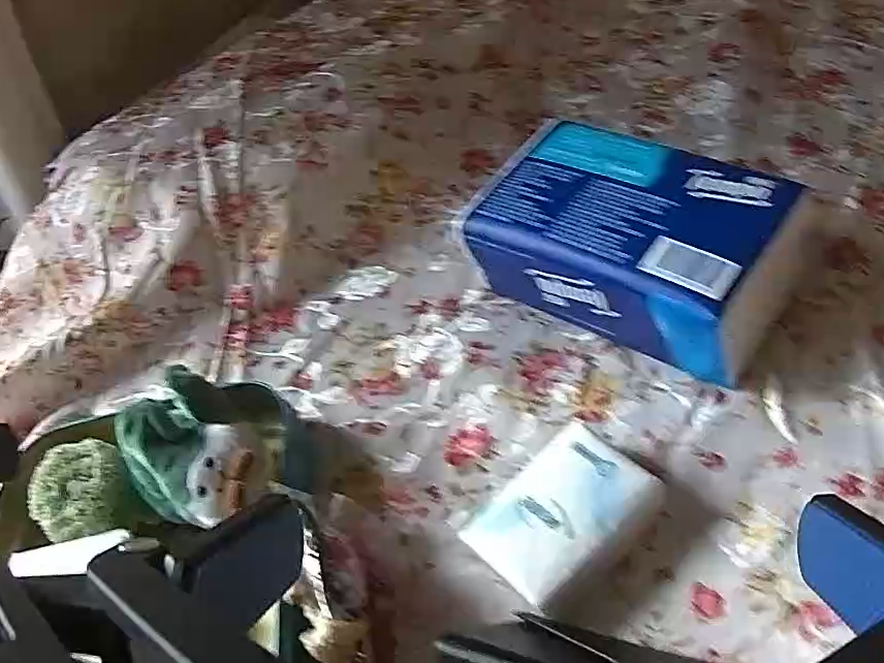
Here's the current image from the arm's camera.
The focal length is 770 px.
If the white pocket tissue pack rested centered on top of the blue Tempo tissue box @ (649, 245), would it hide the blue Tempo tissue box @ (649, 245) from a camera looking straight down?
No.
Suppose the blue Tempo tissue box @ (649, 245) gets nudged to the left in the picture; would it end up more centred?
Yes.
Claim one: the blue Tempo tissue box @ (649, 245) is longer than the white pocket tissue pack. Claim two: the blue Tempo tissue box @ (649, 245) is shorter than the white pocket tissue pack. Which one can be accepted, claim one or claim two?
Claim one.
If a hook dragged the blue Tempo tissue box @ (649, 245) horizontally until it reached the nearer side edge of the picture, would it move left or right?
Right.
